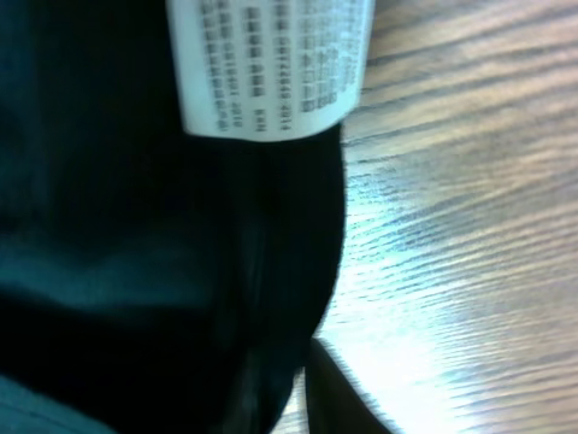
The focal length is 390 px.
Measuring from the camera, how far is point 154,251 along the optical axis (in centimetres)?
14.5

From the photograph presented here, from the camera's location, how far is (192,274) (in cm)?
15.0

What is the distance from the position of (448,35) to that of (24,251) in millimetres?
157

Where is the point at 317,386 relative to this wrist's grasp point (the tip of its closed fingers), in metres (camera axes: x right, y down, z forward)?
(0.008, -0.005, -0.026)

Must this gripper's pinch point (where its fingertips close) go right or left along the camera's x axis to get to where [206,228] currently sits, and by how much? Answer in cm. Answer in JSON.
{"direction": "left", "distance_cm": 2.7}

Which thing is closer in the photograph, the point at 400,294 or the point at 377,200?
the point at 377,200

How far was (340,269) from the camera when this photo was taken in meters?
0.149

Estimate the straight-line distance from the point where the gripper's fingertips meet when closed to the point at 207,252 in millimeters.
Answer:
63

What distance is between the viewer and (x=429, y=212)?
5.33 inches

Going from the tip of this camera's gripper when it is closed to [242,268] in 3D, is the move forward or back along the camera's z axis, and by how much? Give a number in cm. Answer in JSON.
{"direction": "forward", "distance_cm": 5.5}

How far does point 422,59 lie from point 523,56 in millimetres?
27

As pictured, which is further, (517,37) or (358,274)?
(358,274)

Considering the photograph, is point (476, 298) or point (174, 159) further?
point (476, 298)

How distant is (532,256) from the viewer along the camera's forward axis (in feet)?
0.472

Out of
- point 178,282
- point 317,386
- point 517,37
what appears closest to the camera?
point 317,386

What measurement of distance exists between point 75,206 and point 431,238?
0.415 ft

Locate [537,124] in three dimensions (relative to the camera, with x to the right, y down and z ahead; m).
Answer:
(0.074, -0.028, 0.118)

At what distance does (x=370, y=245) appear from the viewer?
0.469 feet

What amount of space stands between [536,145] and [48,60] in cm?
14.9

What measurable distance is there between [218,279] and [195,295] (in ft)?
0.040

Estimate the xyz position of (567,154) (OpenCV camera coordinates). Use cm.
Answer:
(8.7, -1.9, 12.3)

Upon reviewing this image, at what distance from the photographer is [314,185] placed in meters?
0.134

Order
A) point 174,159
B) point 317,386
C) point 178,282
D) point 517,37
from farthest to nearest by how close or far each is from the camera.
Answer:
1. point 178,282
2. point 174,159
3. point 517,37
4. point 317,386

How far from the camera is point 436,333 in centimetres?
16.6

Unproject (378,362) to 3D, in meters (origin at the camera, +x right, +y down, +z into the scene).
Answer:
(0.040, 0.065, 0.176)

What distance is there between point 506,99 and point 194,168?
3.90 inches

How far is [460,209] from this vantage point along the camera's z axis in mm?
134
